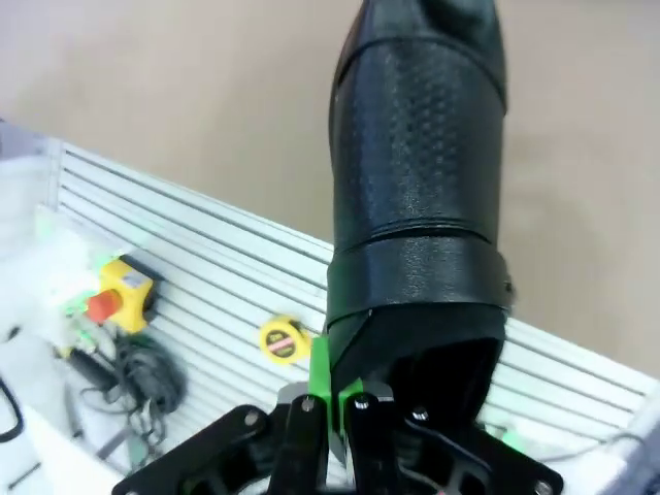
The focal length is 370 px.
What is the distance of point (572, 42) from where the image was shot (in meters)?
0.177

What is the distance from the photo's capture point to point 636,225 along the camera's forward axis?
197 millimetres

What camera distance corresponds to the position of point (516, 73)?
19.6 centimetres

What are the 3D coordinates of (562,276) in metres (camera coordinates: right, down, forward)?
(0.161, 0.015, 0.224)

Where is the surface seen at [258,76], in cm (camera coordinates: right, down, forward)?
(-5.0, -12.5, 23.9)

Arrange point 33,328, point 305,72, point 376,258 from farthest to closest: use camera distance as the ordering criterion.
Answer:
point 33,328, point 305,72, point 376,258

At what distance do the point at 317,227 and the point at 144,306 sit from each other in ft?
1.147

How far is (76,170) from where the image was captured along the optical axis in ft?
1.603

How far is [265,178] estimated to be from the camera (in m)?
0.261

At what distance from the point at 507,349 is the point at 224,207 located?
374 mm

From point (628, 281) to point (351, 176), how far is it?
0.749 ft

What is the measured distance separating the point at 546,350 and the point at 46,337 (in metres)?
0.713

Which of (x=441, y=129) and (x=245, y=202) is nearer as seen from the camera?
(x=441, y=129)

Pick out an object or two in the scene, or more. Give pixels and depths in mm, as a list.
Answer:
- high-cut shoe (418,155): 119 mm

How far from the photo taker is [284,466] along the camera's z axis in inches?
3.10

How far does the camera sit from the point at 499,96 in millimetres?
136

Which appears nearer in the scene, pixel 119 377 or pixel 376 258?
pixel 376 258

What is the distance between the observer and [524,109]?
0.201 metres
